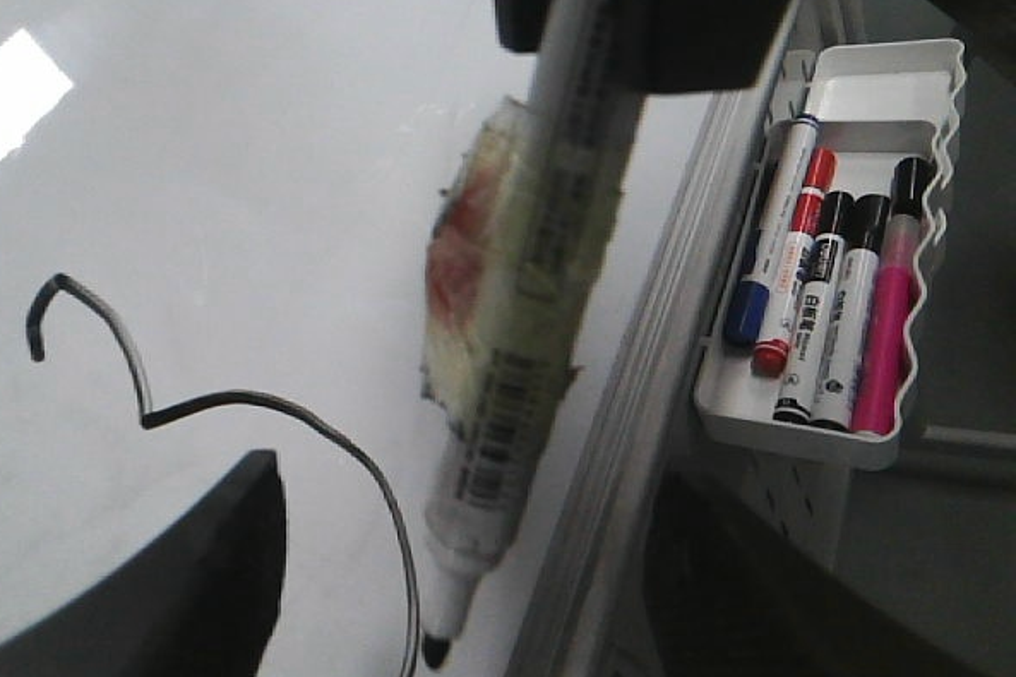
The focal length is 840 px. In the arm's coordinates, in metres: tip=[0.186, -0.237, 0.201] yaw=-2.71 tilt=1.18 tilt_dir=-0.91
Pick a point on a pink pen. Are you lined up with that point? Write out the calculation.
Pink pen: at (891, 302)
Spot straight below the gripper: (465, 513)
Error right in the picture ≈ 0.090 m
Error up in the picture ≈ 0.206 m
Picture right, in the arm's axes = (cos(yaw), sin(yaw)) = (cos(-2.71), sin(-2.71)) = (-0.908, -0.418)
Picture up, in the arm's axes = (-sin(yaw), cos(yaw)) = (0.418, -0.908)
Move = error right × picture right + error up × picture up = 0.090 × (-0.908, -0.418) + 0.206 × (0.418, -0.908) = (0.004, -0.225) m
New position = tip + move = (0.186, -0.237) + (0.004, -0.225) = (0.190, -0.462) m
Distance to move = √(0.004² + (-0.225)²) = 0.225 m
Lined up (within 0.02 m)? 0.225 ≥ 0.02, so no
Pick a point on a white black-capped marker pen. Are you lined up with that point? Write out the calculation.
White black-capped marker pen: at (838, 374)
Spot straight below the gripper: (465, 513)
Error right in the picture ≈ 0.058 m
Error up in the picture ≈ 0.173 m
Picture right, in the arm's axes = (cos(yaw), sin(yaw)) = (cos(-2.71), sin(-2.71)) = (-0.908, -0.418)
Picture up, in the arm's axes = (-sin(yaw), cos(yaw)) = (0.418, -0.908)
Move = error right × picture right + error up × picture up = 0.058 × (-0.908, -0.418) + 0.173 × (0.418, -0.908) = (0.020, -0.181) m
New position = tip + move = (0.186, -0.237) + (0.020, -0.181) = (0.206, -0.418) m
Distance to move = √(0.020² + (-0.181)²) = 0.182 m
Lined up (within 0.02 m)? 0.182 ≥ 0.02, so no
